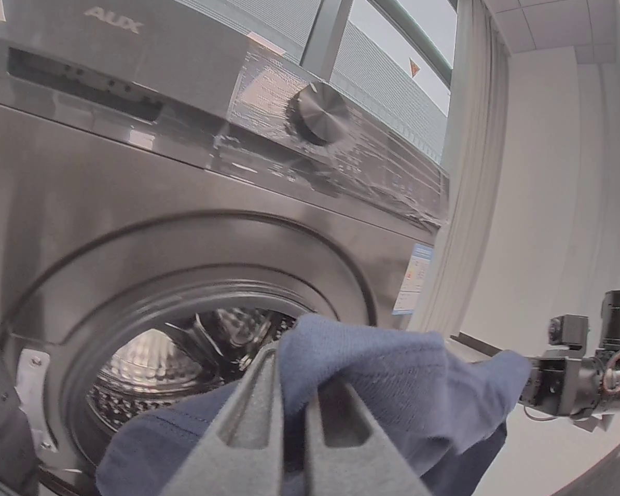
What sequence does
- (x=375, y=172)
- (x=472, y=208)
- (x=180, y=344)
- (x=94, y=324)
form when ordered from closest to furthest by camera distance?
(x=94, y=324)
(x=375, y=172)
(x=180, y=344)
(x=472, y=208)

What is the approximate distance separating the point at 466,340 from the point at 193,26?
2651mm

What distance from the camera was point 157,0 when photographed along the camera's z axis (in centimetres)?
12.5

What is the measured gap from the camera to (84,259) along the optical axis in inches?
6.24

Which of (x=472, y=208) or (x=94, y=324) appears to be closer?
(x=94, y=324)

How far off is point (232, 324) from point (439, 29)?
2201mm

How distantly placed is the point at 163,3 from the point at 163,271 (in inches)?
8.29

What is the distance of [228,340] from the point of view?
60.3 cm

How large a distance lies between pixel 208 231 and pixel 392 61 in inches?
62.67

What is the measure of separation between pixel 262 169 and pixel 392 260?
22.0 centimetres

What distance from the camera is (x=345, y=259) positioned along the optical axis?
0.303 meters

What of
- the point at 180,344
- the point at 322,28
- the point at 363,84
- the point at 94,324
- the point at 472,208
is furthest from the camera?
the point at 472,208

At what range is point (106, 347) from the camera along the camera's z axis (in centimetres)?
18.0

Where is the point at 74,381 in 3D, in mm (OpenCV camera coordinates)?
(-194, 123, 172)

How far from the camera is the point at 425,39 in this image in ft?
4.498

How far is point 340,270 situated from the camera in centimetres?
30.8

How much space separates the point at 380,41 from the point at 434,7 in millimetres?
788

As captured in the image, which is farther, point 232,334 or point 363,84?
point 363,84

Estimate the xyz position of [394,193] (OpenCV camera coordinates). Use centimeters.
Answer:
(9.9, -6.2, 30.7)

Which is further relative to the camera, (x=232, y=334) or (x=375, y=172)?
(x=232, y=334)

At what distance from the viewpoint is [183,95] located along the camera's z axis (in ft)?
0.499

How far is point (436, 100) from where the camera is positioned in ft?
5.332

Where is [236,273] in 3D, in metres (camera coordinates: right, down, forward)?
(-0.066, 0.024, 0.240)
